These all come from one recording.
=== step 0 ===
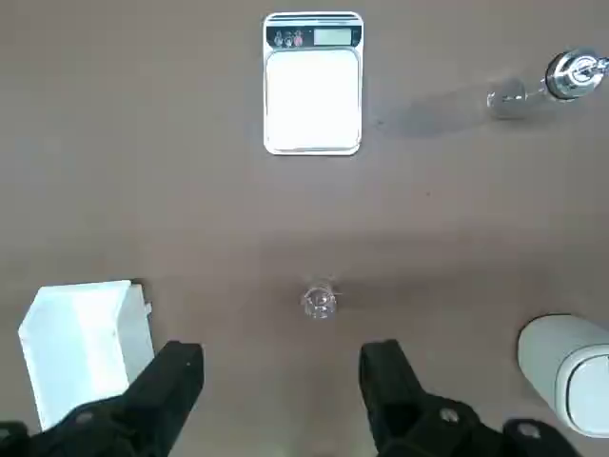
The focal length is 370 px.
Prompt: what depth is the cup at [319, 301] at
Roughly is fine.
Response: 63 cm

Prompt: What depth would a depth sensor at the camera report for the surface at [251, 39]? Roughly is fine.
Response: 56 cm

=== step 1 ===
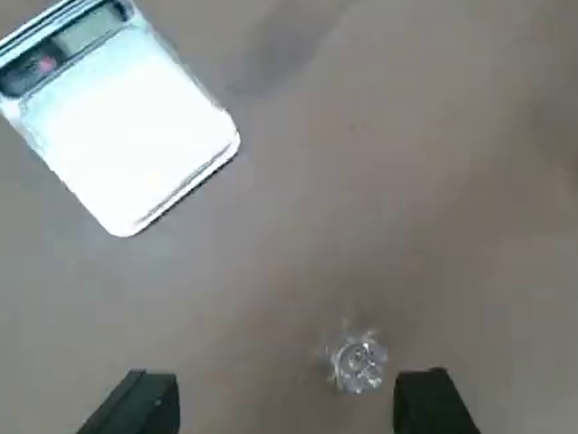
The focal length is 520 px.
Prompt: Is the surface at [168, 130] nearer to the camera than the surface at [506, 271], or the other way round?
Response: The surface at [168, 130]

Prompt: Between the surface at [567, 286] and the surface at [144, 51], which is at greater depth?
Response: The surface at [567, 286]

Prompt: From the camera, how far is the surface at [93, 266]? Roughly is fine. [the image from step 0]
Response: 64 cm

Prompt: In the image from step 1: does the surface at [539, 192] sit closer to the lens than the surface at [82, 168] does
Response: No

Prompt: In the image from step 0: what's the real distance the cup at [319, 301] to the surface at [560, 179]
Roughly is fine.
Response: 43 cm

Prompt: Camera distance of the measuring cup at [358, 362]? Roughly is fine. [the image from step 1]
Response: 54 cm

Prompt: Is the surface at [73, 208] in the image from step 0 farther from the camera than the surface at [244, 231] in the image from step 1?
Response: Yes

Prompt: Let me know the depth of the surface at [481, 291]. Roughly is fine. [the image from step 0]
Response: 61 cm

